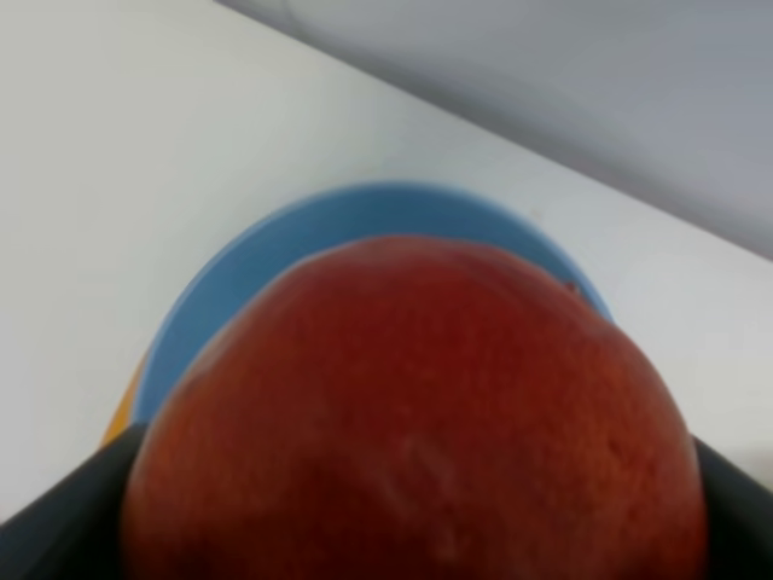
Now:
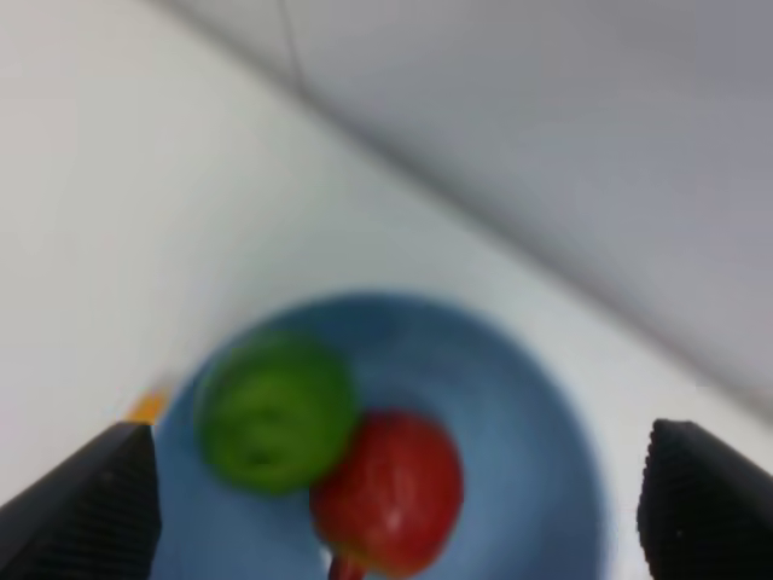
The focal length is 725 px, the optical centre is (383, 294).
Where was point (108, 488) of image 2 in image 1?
on the gripper
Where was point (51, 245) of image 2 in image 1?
[74, 211]
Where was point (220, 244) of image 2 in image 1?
[227, 187]
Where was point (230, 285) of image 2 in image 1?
[240, 224]
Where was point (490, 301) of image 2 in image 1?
[491, 202]
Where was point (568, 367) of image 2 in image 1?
[573, 254]
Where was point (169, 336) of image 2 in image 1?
[190, 278]
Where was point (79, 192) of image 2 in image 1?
[94, 158]
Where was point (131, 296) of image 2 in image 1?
[151, 246]
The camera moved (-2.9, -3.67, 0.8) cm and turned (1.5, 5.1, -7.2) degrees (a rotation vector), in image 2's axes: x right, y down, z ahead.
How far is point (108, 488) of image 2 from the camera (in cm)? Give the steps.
In image 1: it moves with the camera, so can't triangulate
Depth by eye ≈ 9.9 cm
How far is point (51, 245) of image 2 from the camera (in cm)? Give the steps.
In image 1: (74, 211)
Lens distortion: small
Without the rotation = (74, 211) rotated by (-1.5, -5.1, 7.2) degrees = (8, 183)
Disparity in y = 183 - 245 = -62 px
Pixels from centre = 183 - 294 = -111 px
Depth = (focal length · move down - pixels from centre · move ahead) / disparity = (725 · (-3.67) - (-111) · 0.8) / (-62) = (-2660.75 - (-88.8)) / (-62) = -2571.95 / (-62) = 41.5 cm
